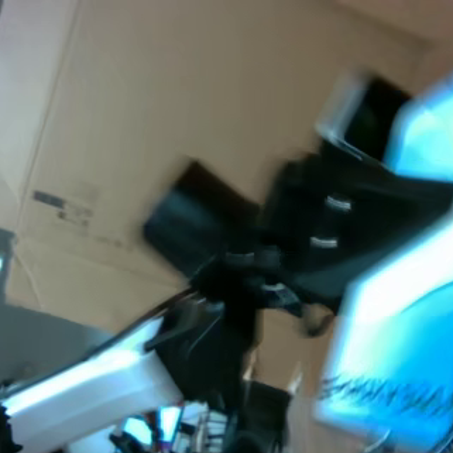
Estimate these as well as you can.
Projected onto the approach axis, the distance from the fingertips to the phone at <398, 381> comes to 0.057 metres.
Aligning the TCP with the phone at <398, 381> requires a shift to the right.
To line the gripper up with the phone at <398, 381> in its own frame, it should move 0.057 metres to the right and 0.038 metres down.
